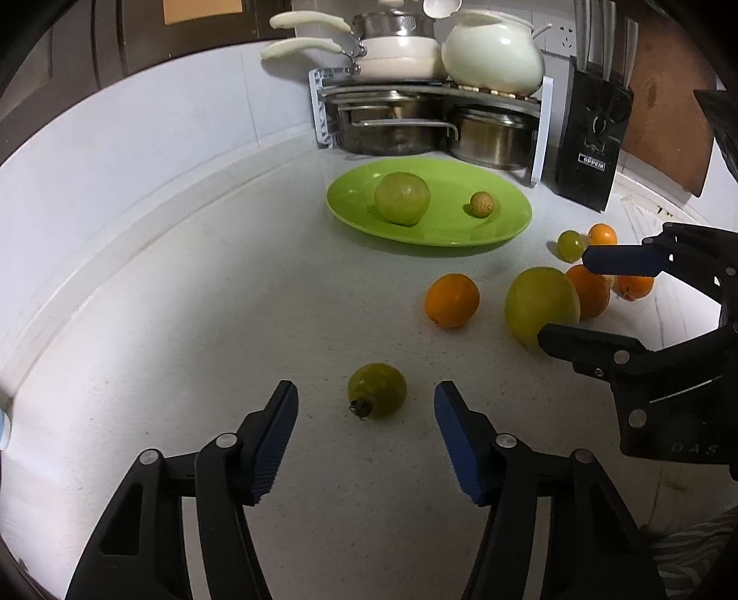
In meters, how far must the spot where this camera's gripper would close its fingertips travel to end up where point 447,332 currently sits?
0.072

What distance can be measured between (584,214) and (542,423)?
320 mm

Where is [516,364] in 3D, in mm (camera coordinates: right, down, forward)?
(91, 31, 154)

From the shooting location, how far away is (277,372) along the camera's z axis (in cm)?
16.4

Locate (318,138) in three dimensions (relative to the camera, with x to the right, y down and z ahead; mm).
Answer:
(-92, -333, 465)

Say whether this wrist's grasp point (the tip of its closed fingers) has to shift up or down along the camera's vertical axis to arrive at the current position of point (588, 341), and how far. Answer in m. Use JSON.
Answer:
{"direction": "up", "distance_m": 0.023}

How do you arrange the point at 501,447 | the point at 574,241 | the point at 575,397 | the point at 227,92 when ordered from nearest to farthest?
the point at 501,447, the point at 575,397, the point at 574,241, the point at 227,92

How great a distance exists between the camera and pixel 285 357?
17.0 centimetres

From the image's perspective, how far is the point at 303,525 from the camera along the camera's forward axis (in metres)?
0.104

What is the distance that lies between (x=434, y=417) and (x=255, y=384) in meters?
0.105

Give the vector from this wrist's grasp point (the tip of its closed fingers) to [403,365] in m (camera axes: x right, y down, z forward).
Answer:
(0.022, -0.005, 0.031)

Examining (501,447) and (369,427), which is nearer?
(501,447)

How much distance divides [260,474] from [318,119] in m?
0.548

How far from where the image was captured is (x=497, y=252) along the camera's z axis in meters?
0.229

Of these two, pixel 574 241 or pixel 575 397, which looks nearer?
pixel 575 397

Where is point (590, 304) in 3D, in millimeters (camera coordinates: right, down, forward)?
(155, -6, 153)

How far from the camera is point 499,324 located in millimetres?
176

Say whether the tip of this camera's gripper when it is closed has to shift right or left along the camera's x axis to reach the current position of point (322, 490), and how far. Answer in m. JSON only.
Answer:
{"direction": "left", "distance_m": 0.021}

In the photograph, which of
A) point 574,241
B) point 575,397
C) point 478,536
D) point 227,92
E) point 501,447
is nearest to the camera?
point 501,447

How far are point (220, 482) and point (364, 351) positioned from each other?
0.123 meters

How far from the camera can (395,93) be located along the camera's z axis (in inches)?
13.12

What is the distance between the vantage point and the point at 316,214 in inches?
11.58

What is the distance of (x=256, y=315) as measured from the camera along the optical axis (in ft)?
0.645

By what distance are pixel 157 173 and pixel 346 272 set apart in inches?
12.86

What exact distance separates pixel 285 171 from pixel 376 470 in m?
0.448

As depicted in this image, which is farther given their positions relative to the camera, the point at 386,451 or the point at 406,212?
the point at 406,212

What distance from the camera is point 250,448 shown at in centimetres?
6.9
